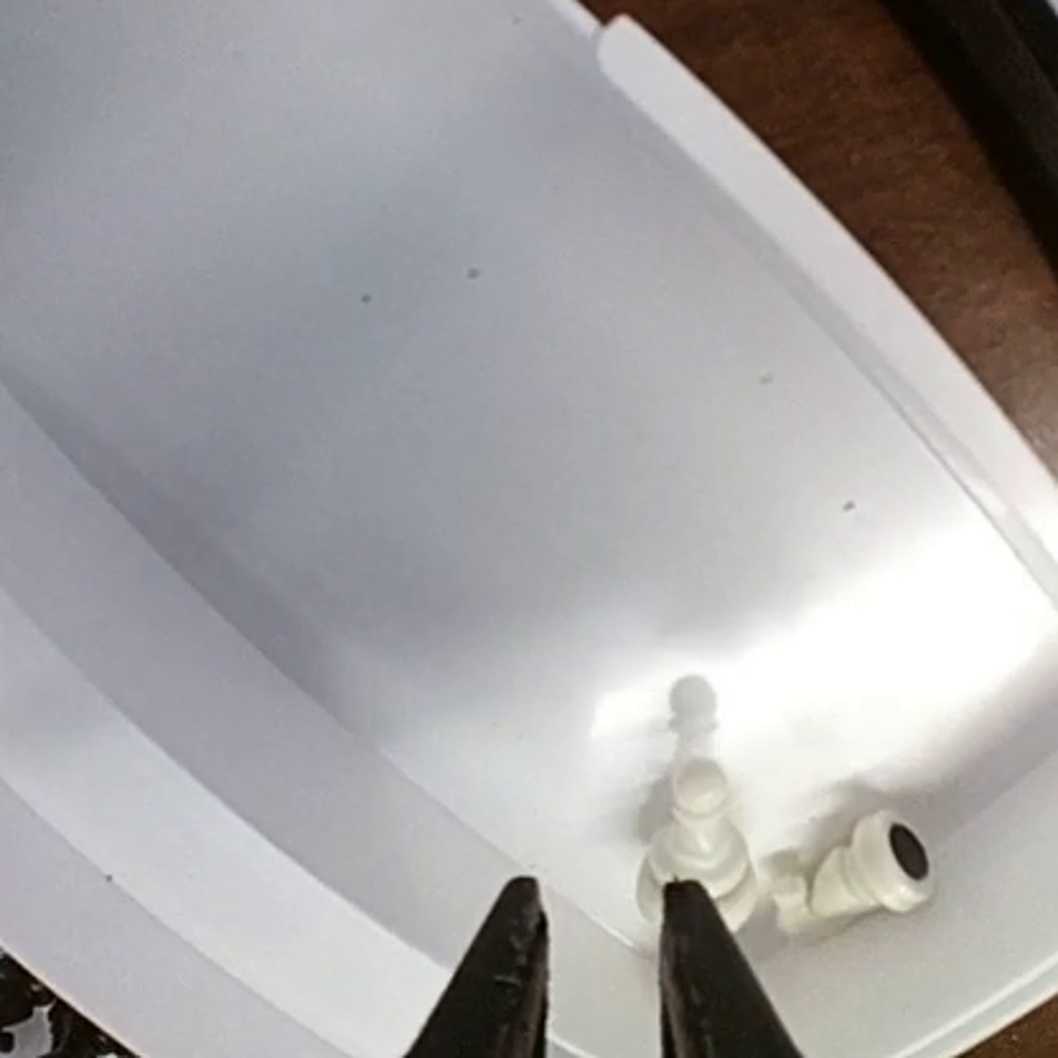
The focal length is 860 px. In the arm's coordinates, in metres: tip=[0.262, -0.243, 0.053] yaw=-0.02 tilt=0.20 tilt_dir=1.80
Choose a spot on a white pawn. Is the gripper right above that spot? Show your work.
White pawn: at (703, 848)
Spot straight below the gripper: (619, 744)
Offset right in the picture ≈ 0.014 m
Offset up in the picture ≈ -0.015 m
Picture right, in the arm's axes = (cos(yaw), sin(yaw)) = (cos(-0.02), sin(-0.02)) = (1.000, -0.020)
Picture up, in the arm's axes = (-sin(yaw), cos(yaw)) = (0.020, 1.000)
Move = offset right * picture right + offset up * picture up = 0.014 * (1.000, -0.020) + (-0.015) * (0.020, 1.000) = (0.014, -0.015) m
New position = tip + move = (0.262, -0.243) + (0.014, -0.015) = (0.276, -0.258) m
Length of the move = sqrt(0.014^2 + (-0.015)^2) = 0.021 m
Lined up (within 0.02 m)? 0.021 >= 0.02, so no
